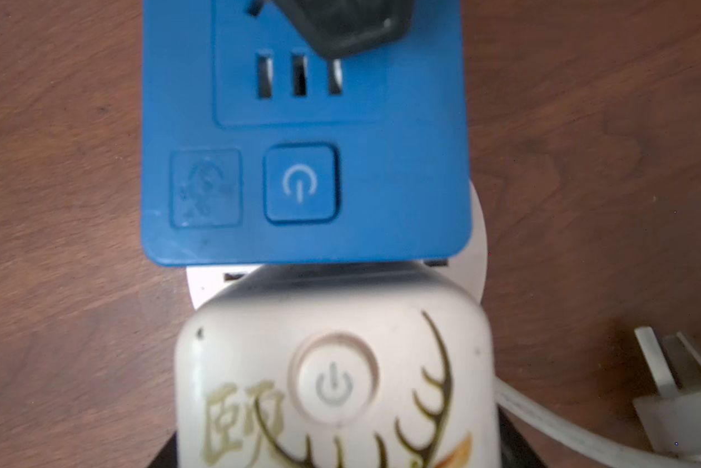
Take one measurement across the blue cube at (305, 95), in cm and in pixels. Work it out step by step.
Actual size ≈ 6.3 cm
Opposite edges: (143, 103), (463, 89)
Size in pixels = sqrt((463 - 143)^2 + (103 - 89)^2) = 320 px
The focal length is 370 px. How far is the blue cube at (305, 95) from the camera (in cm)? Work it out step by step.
Distance from the camera = focal length * actual size / size in pixels = 370 * 6.3 / 320 = 7.3 cm
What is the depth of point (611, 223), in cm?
14.5
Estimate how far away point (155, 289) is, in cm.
15.2
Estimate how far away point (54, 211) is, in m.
0.15
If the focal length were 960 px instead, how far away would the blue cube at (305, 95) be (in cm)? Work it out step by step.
Distance from the camera = focal length * actual size / size in pixels = 960 * 6.3 / 320 = 18.9 cm
